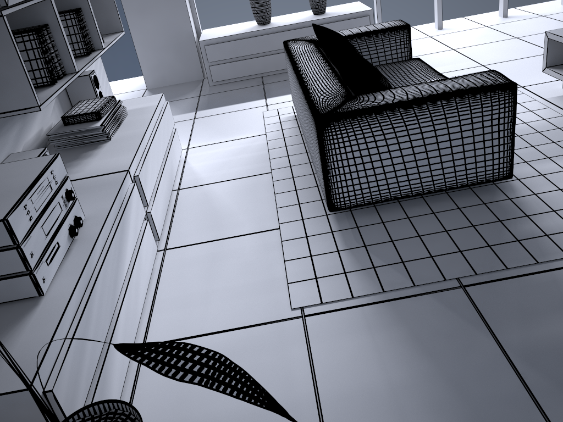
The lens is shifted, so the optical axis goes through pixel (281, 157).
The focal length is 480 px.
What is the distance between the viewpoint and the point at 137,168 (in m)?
2.26

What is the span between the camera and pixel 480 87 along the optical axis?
6.81ft

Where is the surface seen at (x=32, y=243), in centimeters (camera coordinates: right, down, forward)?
(-72, 25, 140)

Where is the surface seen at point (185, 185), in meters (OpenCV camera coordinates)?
(-0.58, 0.17, 2.92)

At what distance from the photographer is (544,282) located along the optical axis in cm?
176

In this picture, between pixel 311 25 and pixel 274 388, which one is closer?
pixel 274 388

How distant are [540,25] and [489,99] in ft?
10.9

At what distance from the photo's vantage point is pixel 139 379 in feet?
5.45

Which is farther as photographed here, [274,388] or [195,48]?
[195,48]

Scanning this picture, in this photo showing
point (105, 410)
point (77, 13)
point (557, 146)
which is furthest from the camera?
point (77, 13)

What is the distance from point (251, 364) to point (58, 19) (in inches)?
72.5

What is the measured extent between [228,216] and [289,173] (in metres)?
0.50

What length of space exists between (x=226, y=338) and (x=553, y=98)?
8.69 ft

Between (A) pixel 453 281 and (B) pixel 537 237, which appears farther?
(B) pixel 537 237

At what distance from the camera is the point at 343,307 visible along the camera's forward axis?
181 cm

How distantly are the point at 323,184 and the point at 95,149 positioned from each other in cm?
116

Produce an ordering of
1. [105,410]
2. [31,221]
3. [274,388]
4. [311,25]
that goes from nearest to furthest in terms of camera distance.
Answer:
1. [105,410]
2. [31,221]
3. [274,388]
4. [311,25]

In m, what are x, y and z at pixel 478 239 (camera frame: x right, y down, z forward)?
(0.82, 0.35, 2.02)

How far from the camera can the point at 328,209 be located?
2.27m

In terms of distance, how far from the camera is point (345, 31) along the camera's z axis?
3.47 meters

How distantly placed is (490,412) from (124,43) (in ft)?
54.3

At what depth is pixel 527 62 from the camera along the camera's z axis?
387 centimetres

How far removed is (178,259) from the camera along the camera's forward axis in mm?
2251
